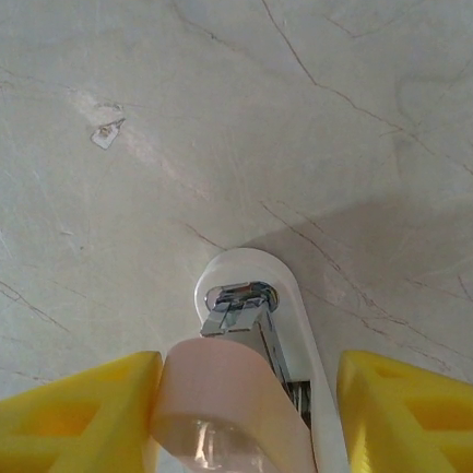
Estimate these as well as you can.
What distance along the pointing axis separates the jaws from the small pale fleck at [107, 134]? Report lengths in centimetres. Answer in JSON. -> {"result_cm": 4.1}
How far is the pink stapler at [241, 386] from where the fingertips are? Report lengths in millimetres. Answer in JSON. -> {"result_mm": 14}
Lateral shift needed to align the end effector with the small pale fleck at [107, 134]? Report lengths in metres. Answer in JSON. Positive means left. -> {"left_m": 0.037}
